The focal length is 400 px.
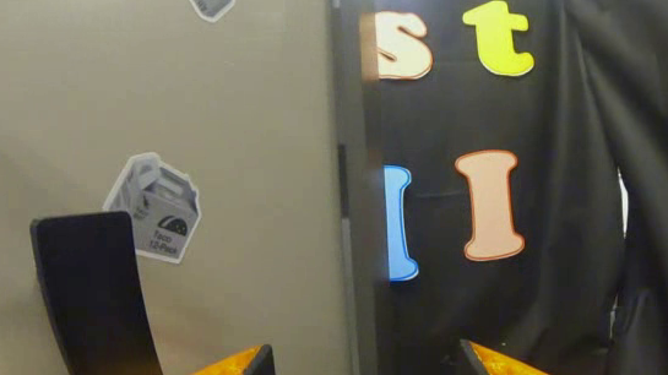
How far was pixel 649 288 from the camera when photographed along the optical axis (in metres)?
0.676

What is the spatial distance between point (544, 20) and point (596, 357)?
3.713ft

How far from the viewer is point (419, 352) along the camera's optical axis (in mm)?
876

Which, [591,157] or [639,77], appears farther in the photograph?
[591,157]

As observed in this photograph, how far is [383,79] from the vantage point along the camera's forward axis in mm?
916

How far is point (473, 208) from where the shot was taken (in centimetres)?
90.8

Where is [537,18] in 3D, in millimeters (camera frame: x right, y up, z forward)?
(620, 597, 983)

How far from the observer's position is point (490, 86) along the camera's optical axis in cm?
94.5

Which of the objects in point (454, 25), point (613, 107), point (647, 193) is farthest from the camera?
point (454, 25)

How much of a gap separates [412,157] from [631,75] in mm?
616

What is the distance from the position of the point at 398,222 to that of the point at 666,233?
625 mm

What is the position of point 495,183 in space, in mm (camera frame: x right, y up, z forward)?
(406, 12, 919)

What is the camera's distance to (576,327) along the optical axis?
82.5 centimetres

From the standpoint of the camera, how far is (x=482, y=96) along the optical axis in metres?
0.939

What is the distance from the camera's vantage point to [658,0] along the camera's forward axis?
558 millimetres

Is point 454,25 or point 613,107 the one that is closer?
point 613,107

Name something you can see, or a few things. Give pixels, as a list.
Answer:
- black handle [97, 306]

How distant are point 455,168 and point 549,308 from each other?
1.687 feet
